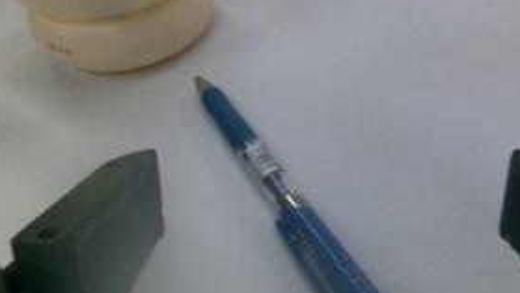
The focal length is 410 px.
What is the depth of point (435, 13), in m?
0.239
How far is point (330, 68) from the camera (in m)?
0.212
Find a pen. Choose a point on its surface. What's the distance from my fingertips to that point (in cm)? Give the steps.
Where the fingertips would meet: at (327, 165), depth ≈ 11.2 cm
Pen: at (293, 206), depth ≈ 14.7 cm
Ahead = object depth - fingertip depth = 14.7 - 11.2 = 3.5 cm
Right of the fingertips ≈ -1.0 cm
Down from the fingertips ≈ 1.7 cm
Straight-line distance = sqrt(ahead^2 + right^2 + down^2) = sqrt(3.5^2 + (-1.0)^2 + 1.7^2) = 4.0 cm
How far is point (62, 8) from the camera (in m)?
0.183
